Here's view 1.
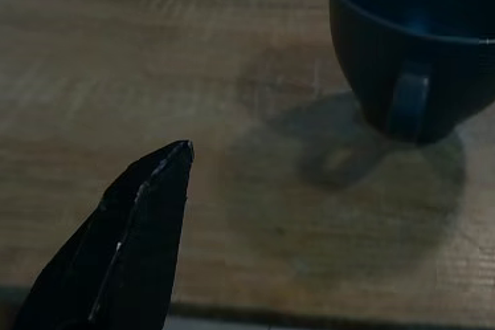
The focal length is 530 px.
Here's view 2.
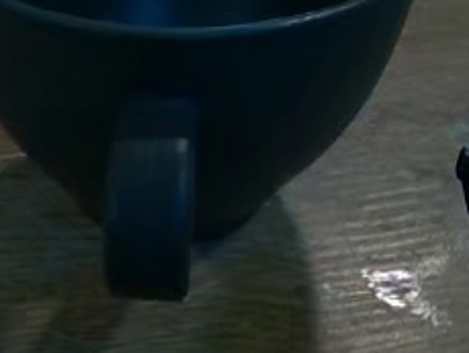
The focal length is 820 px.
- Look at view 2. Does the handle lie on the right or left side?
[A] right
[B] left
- [B]
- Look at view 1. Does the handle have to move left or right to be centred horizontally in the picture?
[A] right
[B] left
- [B]
